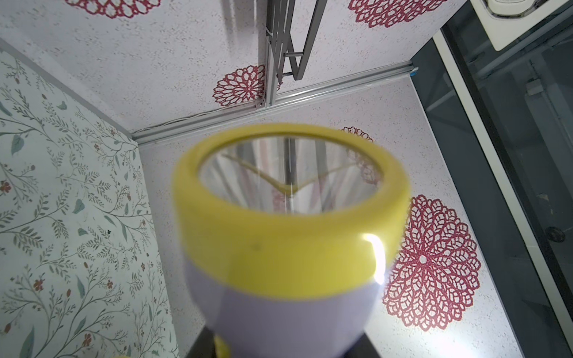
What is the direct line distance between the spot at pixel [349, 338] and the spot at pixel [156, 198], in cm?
My estimate is 78.5 centimetres.
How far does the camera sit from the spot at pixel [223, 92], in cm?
The depth is 67.3 centimetres.
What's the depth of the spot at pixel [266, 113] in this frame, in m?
Around 0.799 metres.
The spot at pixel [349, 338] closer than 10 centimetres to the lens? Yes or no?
Yes.
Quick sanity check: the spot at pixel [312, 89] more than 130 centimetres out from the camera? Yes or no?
No.
